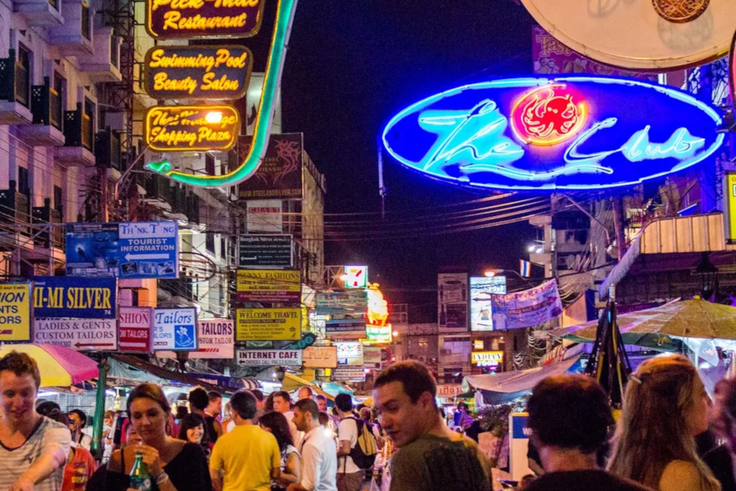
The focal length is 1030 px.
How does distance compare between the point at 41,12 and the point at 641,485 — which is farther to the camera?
the point at 41,12

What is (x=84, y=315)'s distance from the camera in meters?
20.7

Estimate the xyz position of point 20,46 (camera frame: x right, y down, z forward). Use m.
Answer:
(-10.34, -5.91, 30.60)

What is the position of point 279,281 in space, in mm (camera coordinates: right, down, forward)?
(-2989, 1223, 35024)

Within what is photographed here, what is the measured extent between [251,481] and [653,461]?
6.20m

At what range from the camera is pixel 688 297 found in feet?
62.7

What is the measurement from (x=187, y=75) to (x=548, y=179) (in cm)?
1248

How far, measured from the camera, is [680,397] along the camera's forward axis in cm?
448

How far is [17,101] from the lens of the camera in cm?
2750

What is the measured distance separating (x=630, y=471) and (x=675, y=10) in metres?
7.43

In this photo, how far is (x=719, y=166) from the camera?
16.4 meters

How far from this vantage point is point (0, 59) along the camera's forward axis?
2718 cm

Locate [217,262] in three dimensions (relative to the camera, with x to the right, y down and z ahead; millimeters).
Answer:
(-8038, 909, 55003)

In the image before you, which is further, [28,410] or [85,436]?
[85,436]

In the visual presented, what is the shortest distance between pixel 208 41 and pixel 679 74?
3674 cm

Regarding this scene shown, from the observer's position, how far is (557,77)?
461 inches

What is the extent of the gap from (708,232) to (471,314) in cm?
6114

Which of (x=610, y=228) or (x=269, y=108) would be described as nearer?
(x=269, y=108)

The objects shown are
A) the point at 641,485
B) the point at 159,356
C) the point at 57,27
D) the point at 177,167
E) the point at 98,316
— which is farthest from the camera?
the point at 159,356

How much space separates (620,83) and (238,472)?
6016 millimetres

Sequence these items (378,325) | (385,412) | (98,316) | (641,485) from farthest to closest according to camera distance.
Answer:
(378,325) > (98,316) > (385,412) > (641,485)

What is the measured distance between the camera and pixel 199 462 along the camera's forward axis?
5.68m

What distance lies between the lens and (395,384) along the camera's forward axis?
5.07 m
